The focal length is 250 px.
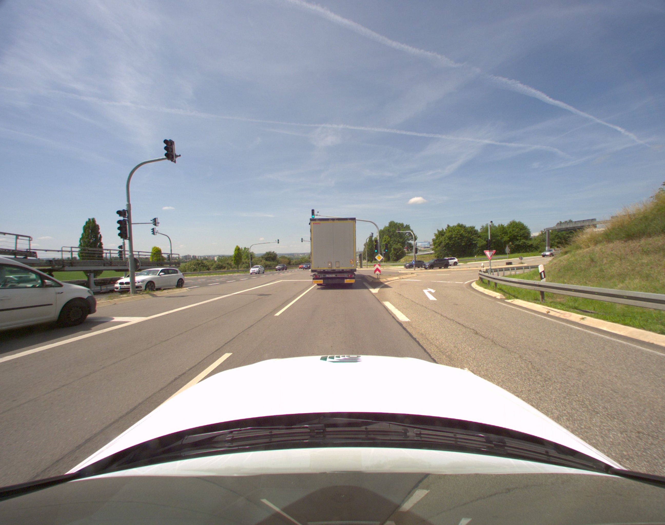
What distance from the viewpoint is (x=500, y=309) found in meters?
7.89

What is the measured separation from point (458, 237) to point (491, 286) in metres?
58.4

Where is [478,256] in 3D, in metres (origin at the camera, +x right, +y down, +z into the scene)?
(35.46, -1.02, 62.55)

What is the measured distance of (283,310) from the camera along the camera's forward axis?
7.89 m

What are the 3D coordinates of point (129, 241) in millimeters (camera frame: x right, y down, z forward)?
(-9225, -842, 11059)

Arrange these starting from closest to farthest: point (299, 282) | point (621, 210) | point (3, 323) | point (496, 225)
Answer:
point (3, 323), point (621, 210), point (299, 282), point (496, 225)

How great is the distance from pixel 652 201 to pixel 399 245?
64731mm

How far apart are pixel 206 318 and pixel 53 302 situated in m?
3.20

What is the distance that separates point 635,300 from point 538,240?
247 feet

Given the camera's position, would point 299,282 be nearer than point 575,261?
No

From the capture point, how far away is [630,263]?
9.17m

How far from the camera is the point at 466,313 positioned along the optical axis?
7223mm

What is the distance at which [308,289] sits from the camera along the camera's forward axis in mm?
14202

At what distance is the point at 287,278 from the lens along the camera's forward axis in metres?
24.7

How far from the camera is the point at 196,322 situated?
6.52 meters

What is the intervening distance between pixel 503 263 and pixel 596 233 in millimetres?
34547

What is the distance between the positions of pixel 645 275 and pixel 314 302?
425 inches

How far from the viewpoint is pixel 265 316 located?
7.04 metres

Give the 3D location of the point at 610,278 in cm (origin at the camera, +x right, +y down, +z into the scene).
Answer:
(1006, 64, 914)

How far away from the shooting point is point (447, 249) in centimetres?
6635

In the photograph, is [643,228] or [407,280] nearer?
[643,228]

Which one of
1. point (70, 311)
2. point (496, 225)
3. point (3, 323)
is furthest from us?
point (496, 225)

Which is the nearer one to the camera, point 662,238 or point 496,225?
point 662,238
